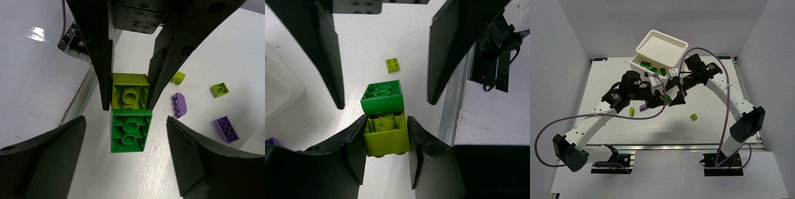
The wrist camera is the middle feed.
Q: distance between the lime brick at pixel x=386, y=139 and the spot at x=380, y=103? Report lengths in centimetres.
2.7

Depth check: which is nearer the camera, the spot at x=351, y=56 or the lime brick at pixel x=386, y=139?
lime brick at pixel x=386, y=139

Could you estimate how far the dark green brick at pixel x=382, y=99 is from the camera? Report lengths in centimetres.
12.3

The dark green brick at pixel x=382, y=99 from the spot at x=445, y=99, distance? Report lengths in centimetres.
35.0

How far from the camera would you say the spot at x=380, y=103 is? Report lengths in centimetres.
12.5

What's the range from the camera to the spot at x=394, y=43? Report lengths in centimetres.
47.5

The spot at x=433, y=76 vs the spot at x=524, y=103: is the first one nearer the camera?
yes

